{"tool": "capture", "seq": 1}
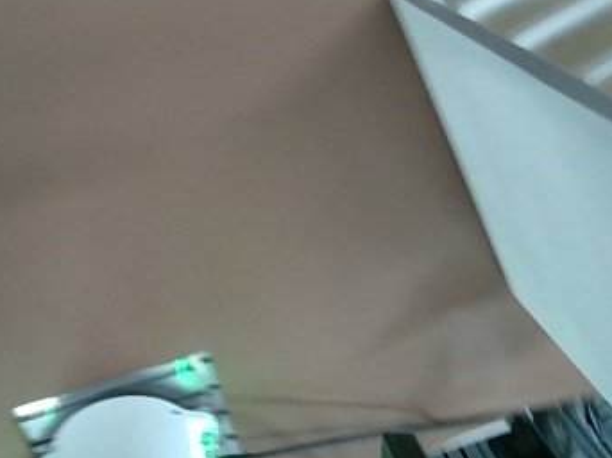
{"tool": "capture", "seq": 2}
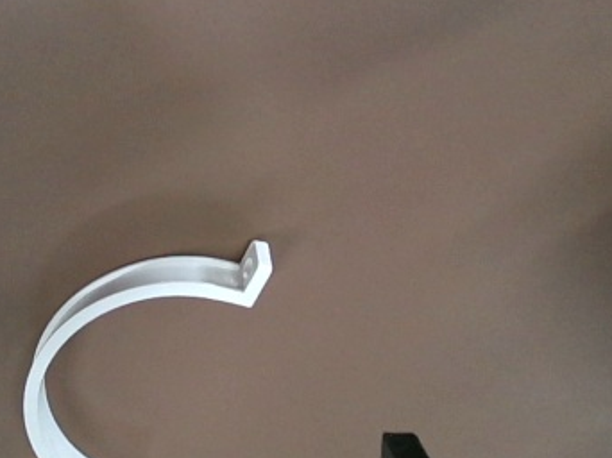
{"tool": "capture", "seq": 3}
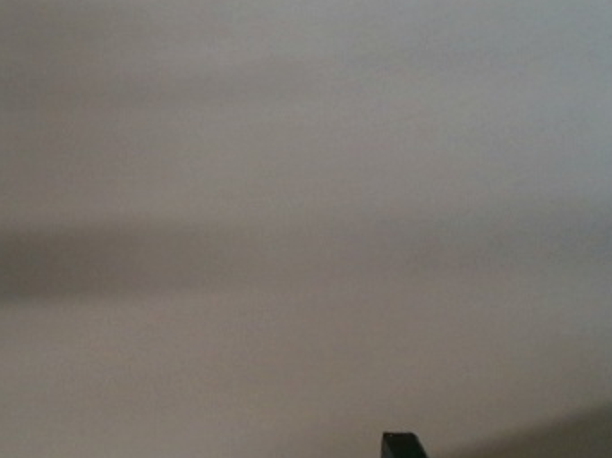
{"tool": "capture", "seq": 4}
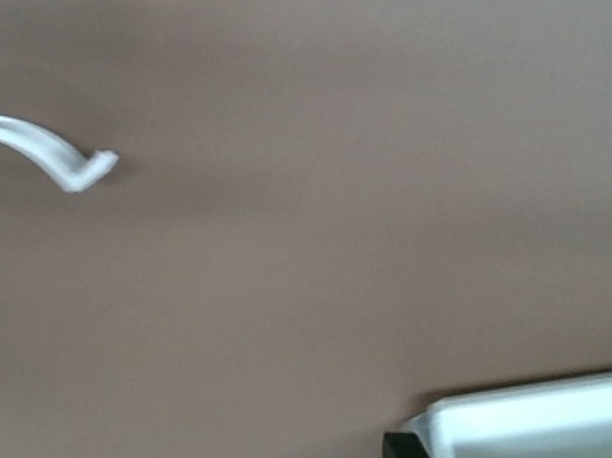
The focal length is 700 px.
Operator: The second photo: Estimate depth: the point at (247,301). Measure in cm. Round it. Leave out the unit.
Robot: 34
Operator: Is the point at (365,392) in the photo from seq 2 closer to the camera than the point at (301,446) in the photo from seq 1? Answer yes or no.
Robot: Yes
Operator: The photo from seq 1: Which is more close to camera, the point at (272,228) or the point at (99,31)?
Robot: point at (99,31)
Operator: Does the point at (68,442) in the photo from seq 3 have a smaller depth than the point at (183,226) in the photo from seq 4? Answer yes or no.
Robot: Yes
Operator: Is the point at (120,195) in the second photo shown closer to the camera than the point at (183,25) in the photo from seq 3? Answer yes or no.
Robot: No
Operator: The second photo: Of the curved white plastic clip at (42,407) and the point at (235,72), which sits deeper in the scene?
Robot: curved white plastic clip at (42,407)
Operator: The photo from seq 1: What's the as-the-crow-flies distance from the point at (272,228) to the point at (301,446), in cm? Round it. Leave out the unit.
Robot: 29
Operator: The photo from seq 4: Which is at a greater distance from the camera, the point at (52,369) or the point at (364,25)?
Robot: point at (52,369)
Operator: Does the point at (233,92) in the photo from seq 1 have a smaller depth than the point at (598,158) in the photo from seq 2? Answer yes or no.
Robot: No
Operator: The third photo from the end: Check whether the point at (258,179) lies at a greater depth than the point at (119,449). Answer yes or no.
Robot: No
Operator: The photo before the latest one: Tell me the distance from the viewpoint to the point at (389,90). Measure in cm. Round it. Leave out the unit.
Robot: 30
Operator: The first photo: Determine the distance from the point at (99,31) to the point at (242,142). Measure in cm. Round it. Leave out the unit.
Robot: 15
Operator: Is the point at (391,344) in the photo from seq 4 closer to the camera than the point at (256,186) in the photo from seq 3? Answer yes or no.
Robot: No
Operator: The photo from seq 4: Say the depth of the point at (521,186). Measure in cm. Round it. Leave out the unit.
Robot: 45
